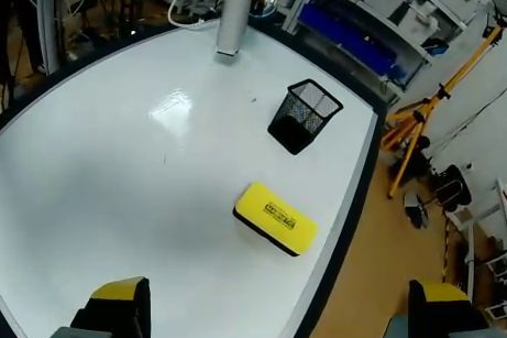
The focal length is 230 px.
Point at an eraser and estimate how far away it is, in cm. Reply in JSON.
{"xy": [274, 218], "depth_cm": 29.3}
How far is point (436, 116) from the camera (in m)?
1.959
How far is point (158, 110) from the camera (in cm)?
33.4
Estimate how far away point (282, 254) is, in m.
0.300
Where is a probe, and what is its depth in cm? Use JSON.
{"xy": [232, 18], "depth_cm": 33.7}
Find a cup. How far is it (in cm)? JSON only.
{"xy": [304, 115], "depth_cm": 34.4}
